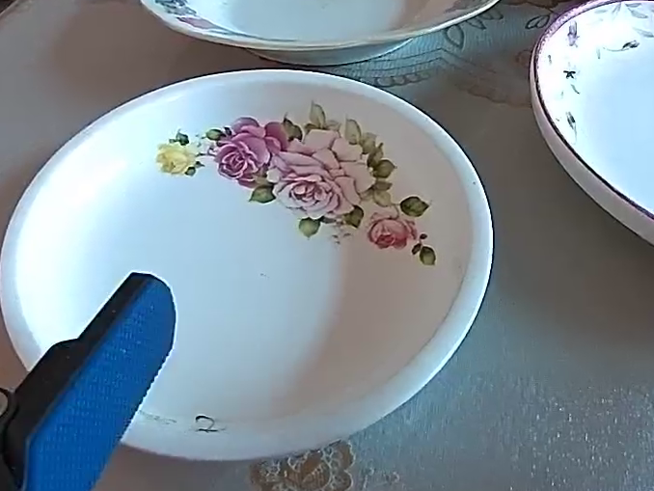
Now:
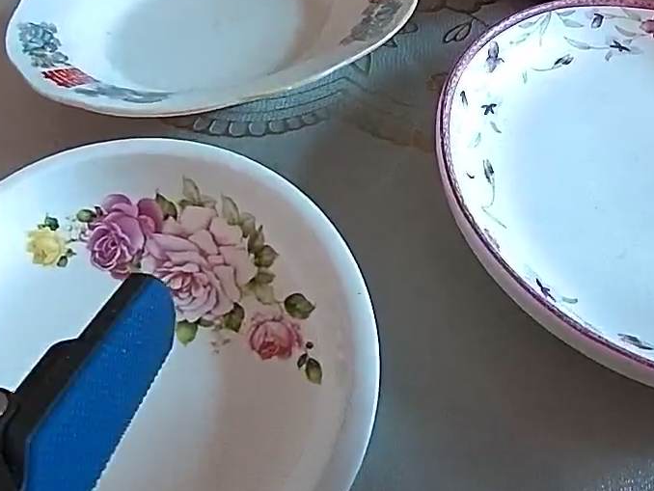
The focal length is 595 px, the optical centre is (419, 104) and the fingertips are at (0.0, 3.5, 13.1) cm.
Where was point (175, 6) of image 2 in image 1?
out of view
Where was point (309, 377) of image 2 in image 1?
[423, 261]
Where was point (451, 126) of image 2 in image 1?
[541, 79]
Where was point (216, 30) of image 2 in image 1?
[324, 7]
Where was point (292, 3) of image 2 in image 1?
out of view
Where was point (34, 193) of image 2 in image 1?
[165, 113]
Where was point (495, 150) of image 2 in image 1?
[575, 106]
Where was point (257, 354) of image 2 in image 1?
[374, 244]
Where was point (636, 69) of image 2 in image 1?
out of view
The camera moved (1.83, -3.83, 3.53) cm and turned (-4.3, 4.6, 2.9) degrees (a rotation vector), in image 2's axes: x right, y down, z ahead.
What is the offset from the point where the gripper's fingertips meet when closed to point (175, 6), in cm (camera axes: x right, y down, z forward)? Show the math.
Same point in image 1: out of view, so can't triangulate
Estimated depth ≈ 29.1 cm
Right of the camera ≈ -12.9 cm
Down from the camera ≈ -5.2 cm
From the fingertips = (right, down, depth) − fingertips = (-12.9, -5.2, 29.1) − (0.0, 3.5, 13.1) = (-12.9, -8.7, 16.0) cm
Between the fingers? no
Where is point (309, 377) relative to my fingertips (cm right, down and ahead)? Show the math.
Same point in image 1: (423, 261)
Lens distortion: too large to triangulate
Estimated depth ≈ 14.6 cm
Right of the camera ≈ -3.0 cm
Down from the camera ≈ 7.3 cm
From the fingertips = (right, down, depth) − fingertips = (-3.0, 7.3, 14.6) − (0.0, 3.5, 13.1) = (-3.0, 3.8, 1.5) cm
Between the fingers? no
